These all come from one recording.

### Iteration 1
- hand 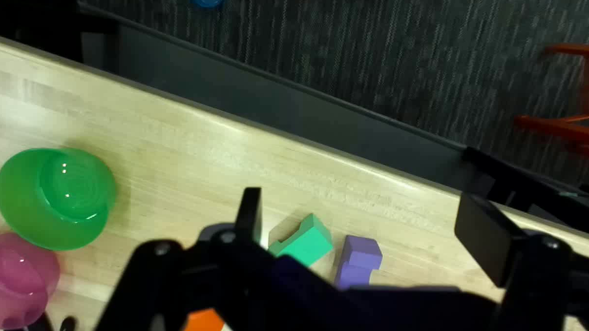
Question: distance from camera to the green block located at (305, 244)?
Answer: 41.2 centimeters

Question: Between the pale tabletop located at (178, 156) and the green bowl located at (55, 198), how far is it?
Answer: 15.9 centimeters

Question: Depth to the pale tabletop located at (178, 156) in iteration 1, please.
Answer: 42.6 centimeters


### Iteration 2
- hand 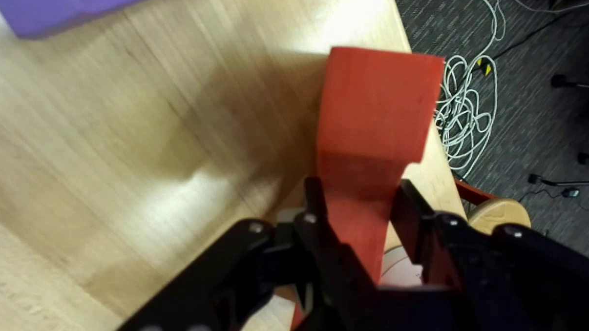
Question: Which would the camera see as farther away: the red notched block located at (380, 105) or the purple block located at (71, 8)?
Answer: the red notched block

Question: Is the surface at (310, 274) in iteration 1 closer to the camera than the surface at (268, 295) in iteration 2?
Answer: yes

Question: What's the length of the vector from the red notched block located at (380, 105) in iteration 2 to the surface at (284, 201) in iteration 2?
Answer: 8.3 centimeters


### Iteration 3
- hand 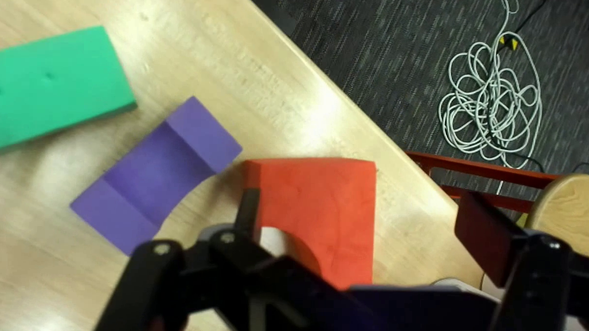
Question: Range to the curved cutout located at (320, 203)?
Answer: 20.1 centimeters

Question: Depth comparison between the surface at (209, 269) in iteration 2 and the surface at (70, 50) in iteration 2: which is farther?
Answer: the surface at (70, 50) in iteration 2

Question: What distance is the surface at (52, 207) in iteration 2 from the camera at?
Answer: 14.4 centimeters


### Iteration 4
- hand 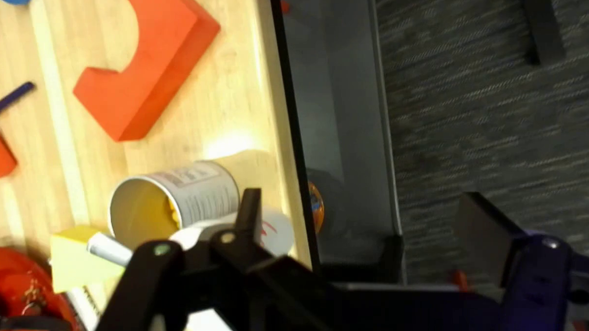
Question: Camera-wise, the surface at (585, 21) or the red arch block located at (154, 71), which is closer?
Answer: the red arch block located at (154, 71)

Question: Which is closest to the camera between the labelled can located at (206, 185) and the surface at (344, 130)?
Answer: the labelled can located at (206, 185)

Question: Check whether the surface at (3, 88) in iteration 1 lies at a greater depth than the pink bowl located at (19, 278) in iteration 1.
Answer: no

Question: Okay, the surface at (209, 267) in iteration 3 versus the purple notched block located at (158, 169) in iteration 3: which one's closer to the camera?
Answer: the surface at (209, 267) in iteration 3

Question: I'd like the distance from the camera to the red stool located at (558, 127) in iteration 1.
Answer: 120.9 centimeters

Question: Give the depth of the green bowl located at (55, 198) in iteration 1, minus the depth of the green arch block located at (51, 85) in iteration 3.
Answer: 28.1 centimeters

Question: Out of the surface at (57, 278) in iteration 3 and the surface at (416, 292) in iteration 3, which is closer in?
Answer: the surface at (416, 292) in iteration 3

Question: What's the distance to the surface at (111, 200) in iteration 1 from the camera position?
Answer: 41.7 centimeters

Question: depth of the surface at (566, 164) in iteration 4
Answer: 110.2 centimeters

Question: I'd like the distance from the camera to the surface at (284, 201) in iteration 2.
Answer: 19.3 centimeters

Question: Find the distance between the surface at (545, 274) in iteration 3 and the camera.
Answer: 9.2 centimeters

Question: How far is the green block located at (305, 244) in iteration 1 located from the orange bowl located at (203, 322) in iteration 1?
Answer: 19.0 centimeters

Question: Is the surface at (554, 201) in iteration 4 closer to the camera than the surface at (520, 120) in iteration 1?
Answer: yes

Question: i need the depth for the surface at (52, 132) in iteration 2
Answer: 13.6 centimeters

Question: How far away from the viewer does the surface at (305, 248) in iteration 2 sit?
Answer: 10.4 centimeters

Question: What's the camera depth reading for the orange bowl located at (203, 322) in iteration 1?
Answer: 47.8 centimeters

